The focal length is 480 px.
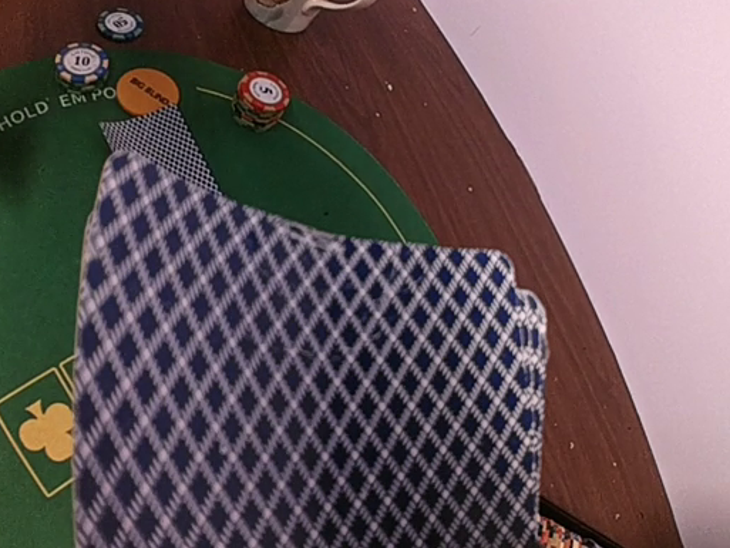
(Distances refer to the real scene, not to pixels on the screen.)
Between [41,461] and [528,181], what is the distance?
1.868 feet

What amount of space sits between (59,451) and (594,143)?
0.58 m

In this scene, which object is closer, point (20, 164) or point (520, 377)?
point (520, 377)

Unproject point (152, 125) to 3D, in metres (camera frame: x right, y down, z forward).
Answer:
(-0.149, -0.104, 0.306)

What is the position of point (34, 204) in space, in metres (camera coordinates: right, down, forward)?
(-0.200, -0.043, 0.243)

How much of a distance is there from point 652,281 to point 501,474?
53.3 centimetres

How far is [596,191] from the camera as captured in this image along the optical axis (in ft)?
1.72

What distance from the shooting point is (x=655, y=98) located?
44.6cm

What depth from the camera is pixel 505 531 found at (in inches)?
2.39

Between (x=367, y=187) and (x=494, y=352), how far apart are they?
0.35 metres

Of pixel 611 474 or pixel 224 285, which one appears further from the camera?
pixel 611 474

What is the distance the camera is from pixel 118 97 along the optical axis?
0.30 m

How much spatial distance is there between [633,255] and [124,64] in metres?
0.55

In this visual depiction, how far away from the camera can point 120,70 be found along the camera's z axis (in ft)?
1.01

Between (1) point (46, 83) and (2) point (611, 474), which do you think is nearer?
(1) point (46, 83)

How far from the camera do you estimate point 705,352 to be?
453 millimetres

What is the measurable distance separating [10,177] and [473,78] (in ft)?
1.85

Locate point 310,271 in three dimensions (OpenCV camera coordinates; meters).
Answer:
(-0.007, 0.000, 0.061)

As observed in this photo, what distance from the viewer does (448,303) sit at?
68mm

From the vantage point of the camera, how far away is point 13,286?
220 mm

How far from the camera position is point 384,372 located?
0.06 m

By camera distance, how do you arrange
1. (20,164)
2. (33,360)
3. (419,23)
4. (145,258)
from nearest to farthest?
(145,258) → (33,360) → (20,164) → (419,23)

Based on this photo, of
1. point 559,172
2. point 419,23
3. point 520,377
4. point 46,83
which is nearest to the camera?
point 520,377
